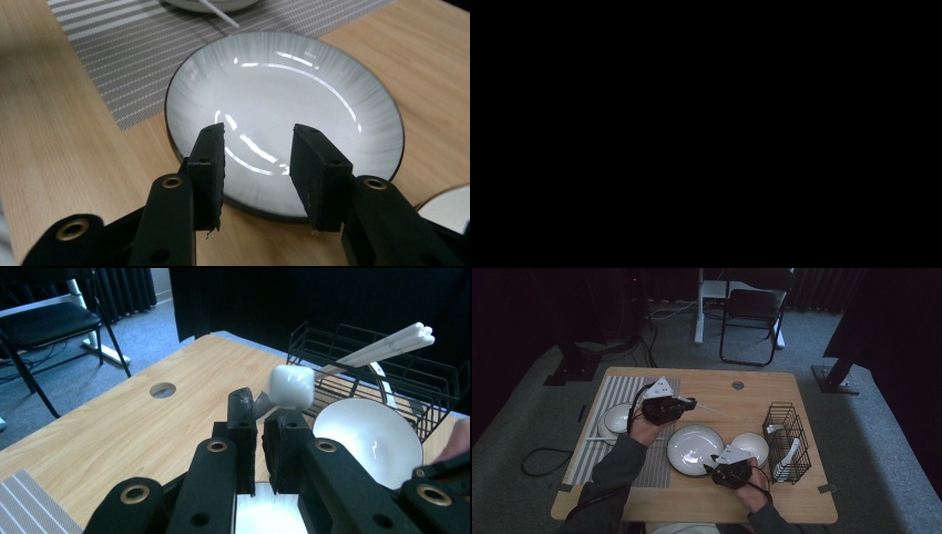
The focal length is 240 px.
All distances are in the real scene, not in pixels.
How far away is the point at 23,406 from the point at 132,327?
1.030 meters

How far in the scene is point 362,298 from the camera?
42.24 inches

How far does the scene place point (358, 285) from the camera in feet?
3.462

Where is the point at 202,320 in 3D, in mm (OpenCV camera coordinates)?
(-205, -505, 1500)

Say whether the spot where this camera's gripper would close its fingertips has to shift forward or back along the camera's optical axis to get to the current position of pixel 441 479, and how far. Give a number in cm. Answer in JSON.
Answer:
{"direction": "forward", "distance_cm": 7.5}

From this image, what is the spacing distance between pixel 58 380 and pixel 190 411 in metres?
1.475

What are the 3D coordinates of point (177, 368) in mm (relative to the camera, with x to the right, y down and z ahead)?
(-124, -72, 523)

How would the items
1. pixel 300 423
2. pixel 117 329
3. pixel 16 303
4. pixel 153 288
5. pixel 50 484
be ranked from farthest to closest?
pixel 153 288 → pixel 117 329 → pixel 16 303 → pixel 50 484 → pixel 300 423

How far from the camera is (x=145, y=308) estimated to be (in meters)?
2.309

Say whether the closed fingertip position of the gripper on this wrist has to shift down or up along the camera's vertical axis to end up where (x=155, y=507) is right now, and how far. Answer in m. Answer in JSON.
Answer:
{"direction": "down", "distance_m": 0.016}

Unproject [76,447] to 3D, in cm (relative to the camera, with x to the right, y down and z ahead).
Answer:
(-23.6, 6.9, 35.6)

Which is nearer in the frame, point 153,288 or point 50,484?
point 50,484

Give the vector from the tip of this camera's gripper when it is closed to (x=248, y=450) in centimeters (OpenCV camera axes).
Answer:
(-0.5, 0.9, -3.4)

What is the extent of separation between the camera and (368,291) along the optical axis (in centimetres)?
104.5

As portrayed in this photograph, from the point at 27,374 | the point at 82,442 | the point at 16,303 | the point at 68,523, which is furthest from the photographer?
the point at 16,303

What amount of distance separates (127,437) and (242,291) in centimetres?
129.5

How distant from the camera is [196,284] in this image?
1.361m

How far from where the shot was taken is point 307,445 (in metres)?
0.074

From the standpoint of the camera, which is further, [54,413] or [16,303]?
[16,303]

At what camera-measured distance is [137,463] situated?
34.0cm

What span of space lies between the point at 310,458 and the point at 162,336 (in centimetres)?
205.6

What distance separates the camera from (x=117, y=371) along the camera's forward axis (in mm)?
1559

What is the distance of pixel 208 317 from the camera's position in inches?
59.74

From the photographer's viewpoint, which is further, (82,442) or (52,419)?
(52,419)

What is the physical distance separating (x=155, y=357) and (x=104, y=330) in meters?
0.666

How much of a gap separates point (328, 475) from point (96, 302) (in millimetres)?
1433

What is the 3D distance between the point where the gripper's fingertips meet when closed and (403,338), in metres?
0.200
